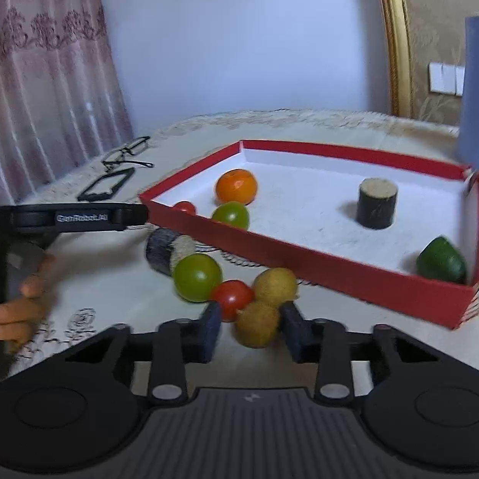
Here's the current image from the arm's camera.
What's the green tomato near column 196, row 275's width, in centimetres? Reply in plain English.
Width-wise, the green tomato near column 196, row 275 comes in at 3.0 cm.
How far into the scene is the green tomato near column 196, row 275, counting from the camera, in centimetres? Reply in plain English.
The green tomato near column 196, row 275 lies at roughly 18.3 cm from the camera.
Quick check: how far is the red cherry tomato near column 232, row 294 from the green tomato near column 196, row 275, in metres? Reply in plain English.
The segment joining the red cherry tomato near column 232, row 294 and the green tomato near column 196, row 275 has a length of 0.028 m.
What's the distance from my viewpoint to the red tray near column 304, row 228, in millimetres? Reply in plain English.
Measured from the camera, the red tray near column 304, row 228 is 251 mm away.
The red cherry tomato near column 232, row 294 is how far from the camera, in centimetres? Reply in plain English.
The camera is separated from the red cherry tomato near column 232, row 294 by 17.1 cm.
